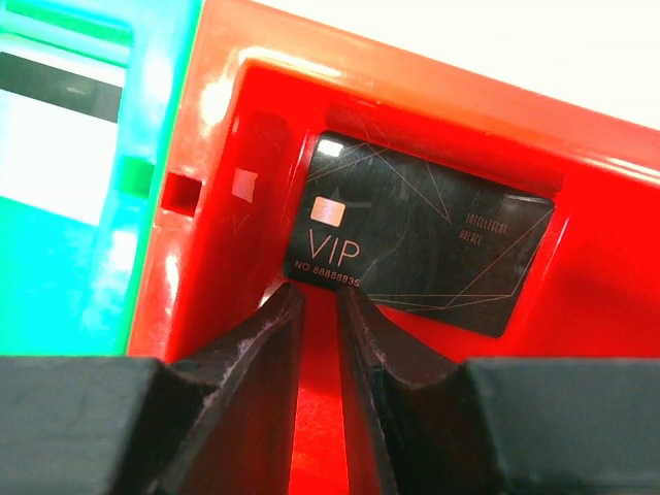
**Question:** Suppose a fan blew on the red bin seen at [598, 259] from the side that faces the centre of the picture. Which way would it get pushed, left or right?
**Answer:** right

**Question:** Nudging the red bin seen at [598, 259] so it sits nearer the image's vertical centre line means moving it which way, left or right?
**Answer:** left

